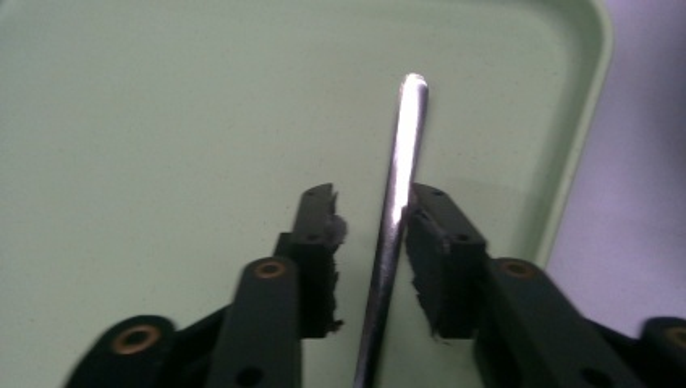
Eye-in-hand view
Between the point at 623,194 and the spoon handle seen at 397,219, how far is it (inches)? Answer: 2.8 in.
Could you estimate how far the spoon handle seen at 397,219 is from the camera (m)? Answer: 0.122 m.
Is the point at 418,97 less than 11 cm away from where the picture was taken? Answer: No.
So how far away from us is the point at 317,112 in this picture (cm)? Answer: 14.7 cm.
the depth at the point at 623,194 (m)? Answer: 0.110 m.
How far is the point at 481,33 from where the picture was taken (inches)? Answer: 5.2 in.
